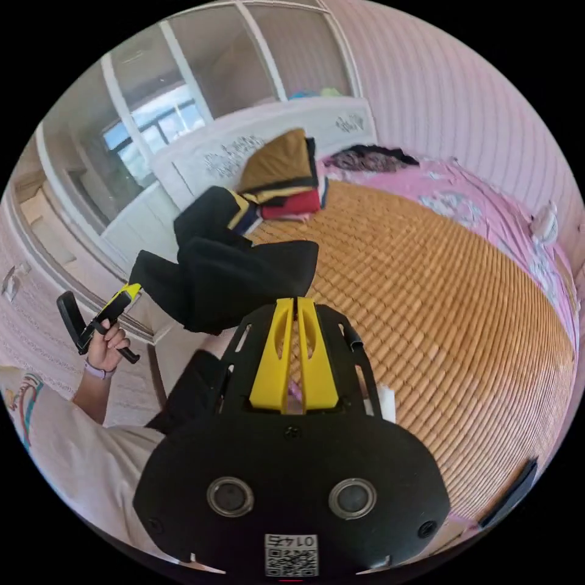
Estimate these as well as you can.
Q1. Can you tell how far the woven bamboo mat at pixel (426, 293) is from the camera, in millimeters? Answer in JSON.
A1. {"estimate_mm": 373}

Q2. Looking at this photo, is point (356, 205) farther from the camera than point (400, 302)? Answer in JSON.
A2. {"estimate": true}

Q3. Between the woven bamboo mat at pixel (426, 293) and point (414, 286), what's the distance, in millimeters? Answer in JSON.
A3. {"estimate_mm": 40}

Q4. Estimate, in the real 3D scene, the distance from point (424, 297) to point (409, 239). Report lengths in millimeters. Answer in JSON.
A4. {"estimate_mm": 227}

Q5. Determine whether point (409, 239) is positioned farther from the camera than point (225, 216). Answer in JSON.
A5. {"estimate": false}

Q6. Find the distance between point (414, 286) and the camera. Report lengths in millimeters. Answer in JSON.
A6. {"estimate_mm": 392}

